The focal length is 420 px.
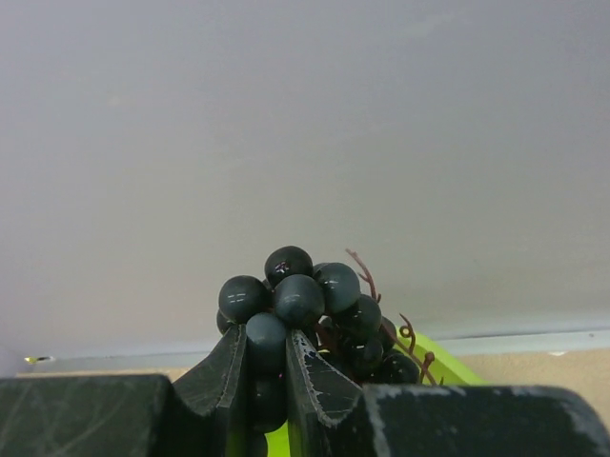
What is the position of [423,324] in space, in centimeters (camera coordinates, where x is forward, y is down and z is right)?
(38.5, 8.8, 10.7)

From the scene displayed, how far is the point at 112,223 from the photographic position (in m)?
0.346

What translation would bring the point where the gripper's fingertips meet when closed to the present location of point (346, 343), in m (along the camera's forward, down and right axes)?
(0.010, 0.005, 0.029)

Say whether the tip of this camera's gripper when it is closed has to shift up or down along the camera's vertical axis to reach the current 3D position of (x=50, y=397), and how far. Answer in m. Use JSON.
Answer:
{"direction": "up", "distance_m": 0.024}

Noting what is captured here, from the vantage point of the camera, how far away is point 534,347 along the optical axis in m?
0.358

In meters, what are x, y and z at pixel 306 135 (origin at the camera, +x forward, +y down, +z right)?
(0.259, -0.058, 0.000)

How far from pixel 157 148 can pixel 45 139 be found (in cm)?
9.0

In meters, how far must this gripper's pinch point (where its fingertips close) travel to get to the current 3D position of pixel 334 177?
0.156

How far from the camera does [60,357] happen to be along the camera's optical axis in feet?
1.925

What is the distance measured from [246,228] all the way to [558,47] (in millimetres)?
224

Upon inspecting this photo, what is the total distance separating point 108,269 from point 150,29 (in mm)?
258

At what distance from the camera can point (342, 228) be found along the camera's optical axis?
312 millimetres

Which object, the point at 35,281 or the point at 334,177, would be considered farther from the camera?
the point at 35,281

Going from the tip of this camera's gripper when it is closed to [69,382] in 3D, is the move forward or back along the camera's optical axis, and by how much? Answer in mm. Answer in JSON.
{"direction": "back", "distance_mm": 113}

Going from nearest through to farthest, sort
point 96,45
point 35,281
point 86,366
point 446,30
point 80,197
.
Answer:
1. point 446,30
2. point 96,45
3. point 80,197
4. point 35,281
5. point 86,366

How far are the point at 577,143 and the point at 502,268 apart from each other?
11.1 centimetres

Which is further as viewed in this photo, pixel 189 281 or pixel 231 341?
pixel 189 281

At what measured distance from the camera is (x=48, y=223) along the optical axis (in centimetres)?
36.0

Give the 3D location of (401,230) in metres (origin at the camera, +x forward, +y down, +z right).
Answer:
(0.306, 0.002, 0.069)

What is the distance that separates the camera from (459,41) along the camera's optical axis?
20.9 centimetres

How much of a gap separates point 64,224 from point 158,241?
3.56 inches

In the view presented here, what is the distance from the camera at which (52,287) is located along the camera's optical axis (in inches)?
17.43

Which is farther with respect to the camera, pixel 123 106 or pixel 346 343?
pixel 123 106

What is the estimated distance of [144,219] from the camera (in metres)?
0.337

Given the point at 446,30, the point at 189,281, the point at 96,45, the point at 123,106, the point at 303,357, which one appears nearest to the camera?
the point at 303,357

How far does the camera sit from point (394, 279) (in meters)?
0.345
